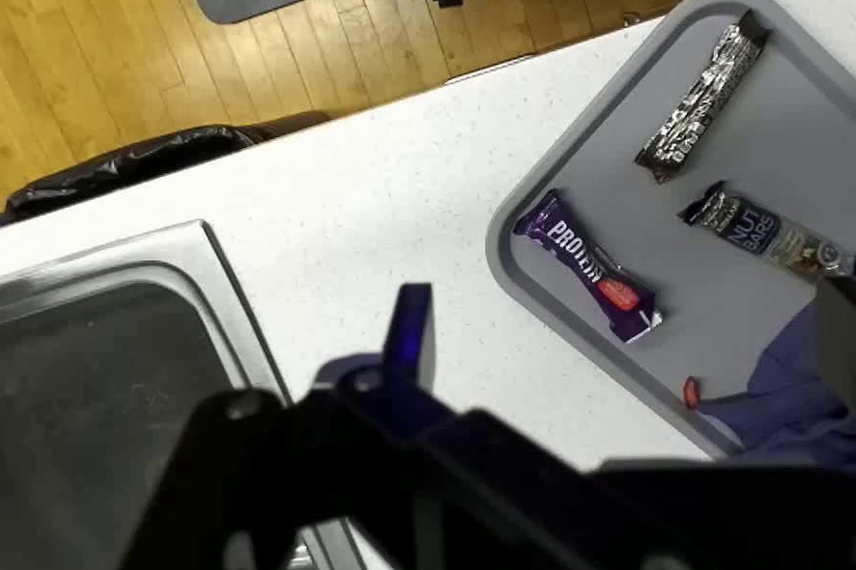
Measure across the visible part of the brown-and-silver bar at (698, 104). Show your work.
Physical size ≈ 13.1 cm
Endpoints: (652, 171), (756, 22)
Size in the image = √((756 − 652)² + (171 − 22)²) = 182 px
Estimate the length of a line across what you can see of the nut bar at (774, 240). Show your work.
Physical size ≈ 3.7 cm
Endpoints: (766, 259), (786, 217)
Size in the image = √((786 − 766)² + (259 − 217)²) = 47 px
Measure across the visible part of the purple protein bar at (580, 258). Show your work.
Physical size ≈ 14.2 cm
Endpoints: (531, 208), (649, 329)
Size in the image = √((649 − 531)² + (329 − 208)²) = 169 px
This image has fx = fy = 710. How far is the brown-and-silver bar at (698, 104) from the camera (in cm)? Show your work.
Depth = focal length × physical size ÷ size in the image = 710 × 13.1 ÷ 182 = 51.1 cm
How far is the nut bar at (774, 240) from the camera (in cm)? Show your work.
Depth = focal length × physical size ÷ size in the image = 710 × 3.7 ÷ 47 = 55.9 cm
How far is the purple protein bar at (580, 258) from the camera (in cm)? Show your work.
Depth = focal length × physical size ÷ size in the image = 710 × 14.2 ÷ 169 = 59.7 cm
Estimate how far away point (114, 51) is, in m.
1.411
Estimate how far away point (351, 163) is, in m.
0.587
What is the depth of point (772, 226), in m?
0.565
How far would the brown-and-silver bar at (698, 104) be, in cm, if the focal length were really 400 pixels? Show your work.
Depth = focal length × physical size ÷ size in the image = 400 × 13.1 ÷ 182 = 28.8 cm
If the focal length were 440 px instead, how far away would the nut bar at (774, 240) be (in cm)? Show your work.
Depth = focal length × physical size ÷ size in the image = 440 × 3.7 ÷ 47 = 34.6 cm
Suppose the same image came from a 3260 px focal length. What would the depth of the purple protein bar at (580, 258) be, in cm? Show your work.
Depth = focal length × physical size ÷ size in the image = 3260 × 14.2 ÷ 169 = 273.9 cm
